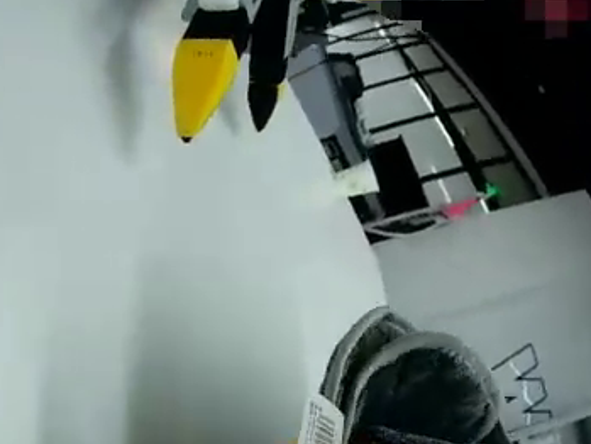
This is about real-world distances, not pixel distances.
Judging from the image, how far is pixel (x=158, y=397) from pixel (x=574, y=316)?
roughly 2.9 metres
How far is pixel (x=303, y=265) from where the picture was taken?
roughly 0.4 metres
What's the depth to pixel (x=574, y=316)?
roughly 2.0 metres
Please report how much more distance separates the camera from pixel (x=564, y=409) than from pixel (x=100, y=268).
roughly 1.6 metres
Check whether the distance from the camera to pixel (x=405, y=117) is below 6 metres. (yes/no)
yes
Estimate depth: pixel (x=434, y=111).
roughly 4.2 metres
